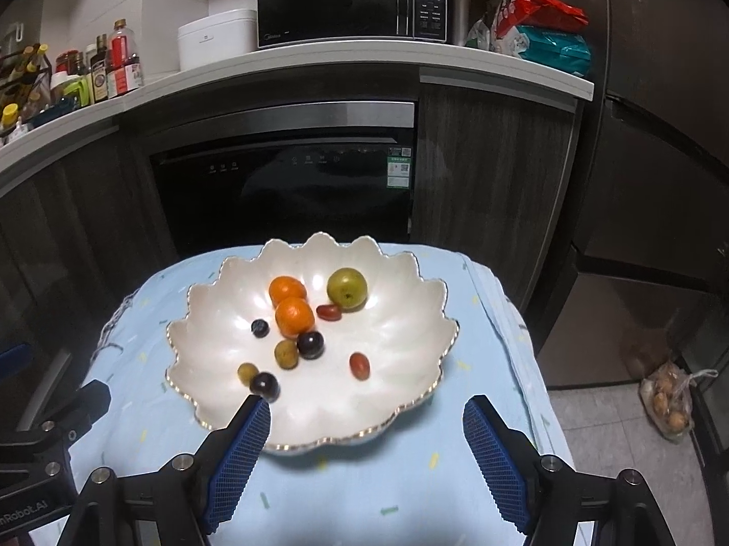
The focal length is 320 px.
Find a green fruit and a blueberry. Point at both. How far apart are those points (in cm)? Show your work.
Green fruit: at (346, 284), depth: about 35.5 cm
Blueberry: at (258, 327), depth: about 34.4 cm
Offset in the image plane: about 11.2 cm
Depth offset = 35.5 - 34.4 = 1.1 cm
Total distance = sqrt(offset in the image plane^2 + depth offset^2) = sqrt(11.2^2 + 1.1^2) = 11.3 cm
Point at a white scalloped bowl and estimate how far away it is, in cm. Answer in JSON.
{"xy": [403, 330], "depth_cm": 34.2}
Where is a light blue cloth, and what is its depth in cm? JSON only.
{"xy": [391, 527], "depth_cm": 20.2}
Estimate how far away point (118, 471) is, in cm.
21.1
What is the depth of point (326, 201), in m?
0.612
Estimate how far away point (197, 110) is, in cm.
46.9
